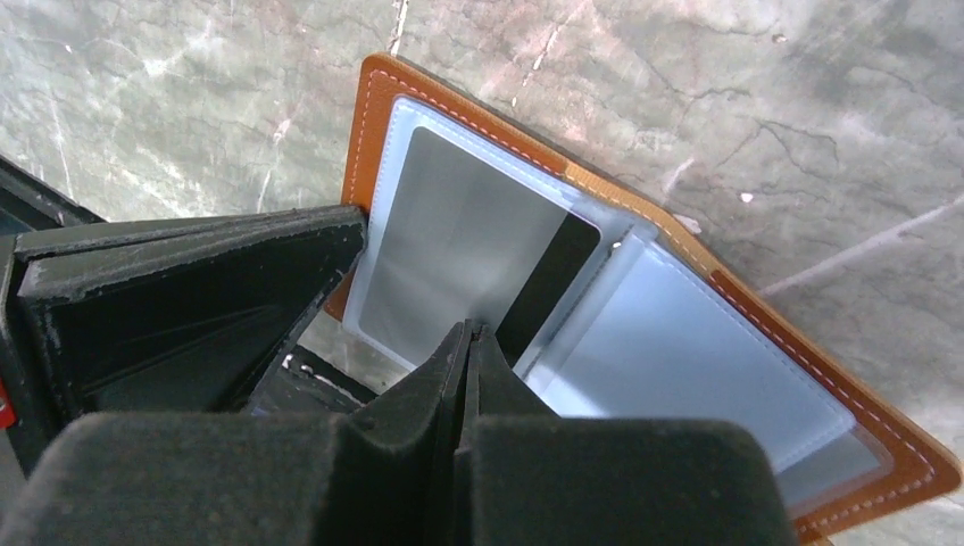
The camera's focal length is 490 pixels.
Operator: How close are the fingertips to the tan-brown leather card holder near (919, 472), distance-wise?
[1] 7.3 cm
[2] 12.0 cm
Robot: [2] 12.0 cm
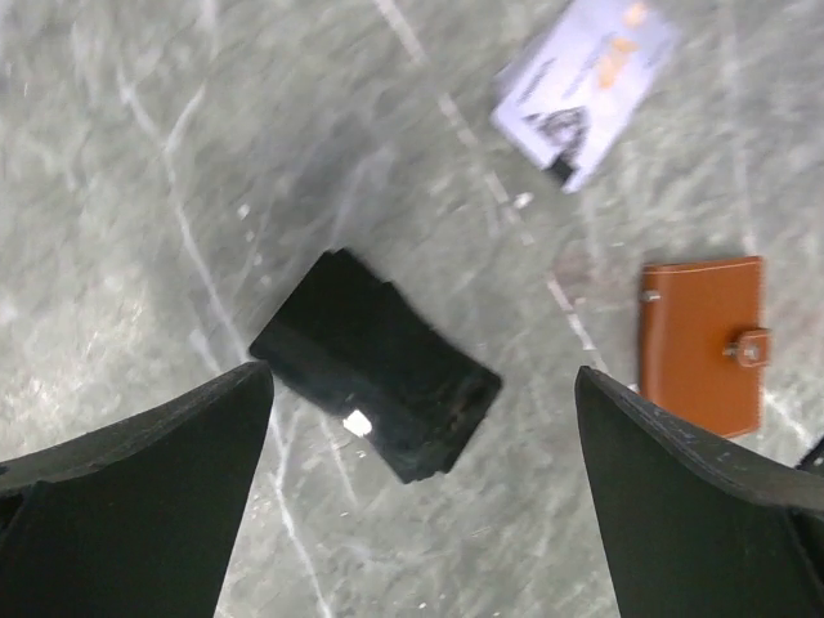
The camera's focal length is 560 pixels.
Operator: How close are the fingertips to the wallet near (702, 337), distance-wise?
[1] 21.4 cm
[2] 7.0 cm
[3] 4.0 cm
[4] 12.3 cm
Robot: [1] 21.4 cm
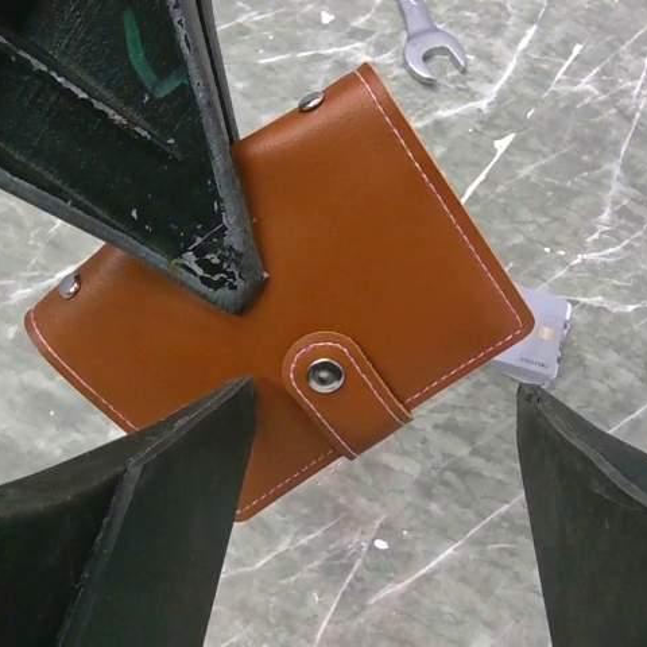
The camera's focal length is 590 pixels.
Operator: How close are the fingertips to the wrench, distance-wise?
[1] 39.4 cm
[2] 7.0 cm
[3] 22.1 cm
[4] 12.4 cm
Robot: [1] 39.4 cm
